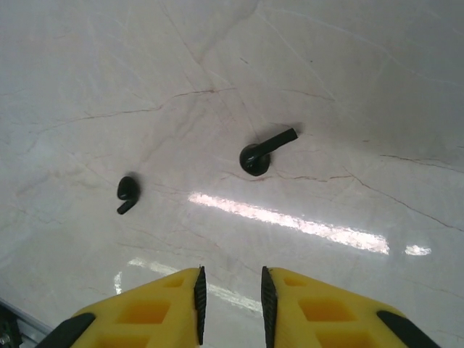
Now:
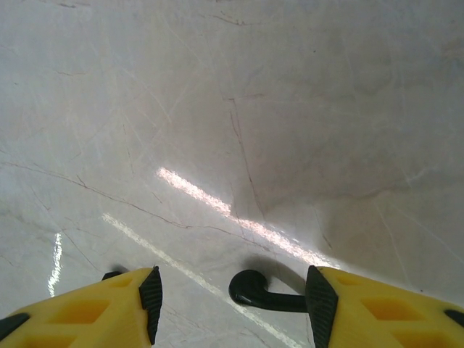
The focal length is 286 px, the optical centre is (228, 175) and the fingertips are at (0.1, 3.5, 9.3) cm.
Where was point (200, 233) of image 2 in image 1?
[169, 106]
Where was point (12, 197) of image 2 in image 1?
[49, 159]
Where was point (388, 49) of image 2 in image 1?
out of view
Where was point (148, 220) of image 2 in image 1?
[136, 117]
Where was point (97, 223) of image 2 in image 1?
[106, 144]
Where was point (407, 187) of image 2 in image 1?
out of view
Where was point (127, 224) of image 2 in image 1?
[124, 130]
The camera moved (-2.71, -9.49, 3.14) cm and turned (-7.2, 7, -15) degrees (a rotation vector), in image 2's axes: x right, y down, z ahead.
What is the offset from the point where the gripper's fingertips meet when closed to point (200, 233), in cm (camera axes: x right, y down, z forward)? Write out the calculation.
Match in image 1: (169, 106)
Lens distortion: small
With the camera's turn undone = (169, 106) rotated by (7.2, -7, 15) degrees = (155, 45)
Shift in y = 45 - 233 = -188 px
Pixels from centre = 45 - 175 = -130 px
Depth = (focal length * move down - pixels from centre * move ahead) / shift = (286 * (-9.49) - (-130) * 3.14) / (-188) = (-2714.14 - (-408.2)) / (-188) = -2305.94 / (-188) = 12.3 cm
Right of the camera = (x - centre x) * depth / focal length = (200 - 228) * 12.3 / 286 = -1.2 cm
Down from the camera = (y - centre y) * depth / focal length = (233 - 175) * 12.3 / 286 = 2.5 cm
Offset = (right, down, depth) - fingertips = (-1.2, 2.5, 12.3) - (0.1, 3.5, 9.3) = (-1.3, -1.0, 3.0) cm
Between the fingers? no
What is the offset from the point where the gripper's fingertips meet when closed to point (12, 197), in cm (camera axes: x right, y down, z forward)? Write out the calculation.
Match in image 1: (49, 159)
Lens distortion: small
With the camera's turn undone = (49, 159) rotated by (7.2, -7, 15) degrees = (7, 63)
Shift in y = 63 - 197 = -134 px
Pixels from centre = 63 - 175 = -112 px
Depth = (focal length * move down - pixels from centre * move ahead) / shift = (286 * (-9.49) - (-112) * 3.14) / (-134) = (-2714.14 - (-351.68)) / (-134) = -2362.46 / (-134) = 17.6 cm
Right of the camera ~ -13.5 cm
Down from the camera ~ 1.4 cm
Offset = (right, down, depth) - fingertips = (-13.5, 1.4, 17.6) - (0.1, 3.5, 9.3) = (-13.6, -2.1, 8.3) cm
Between the fingers? no
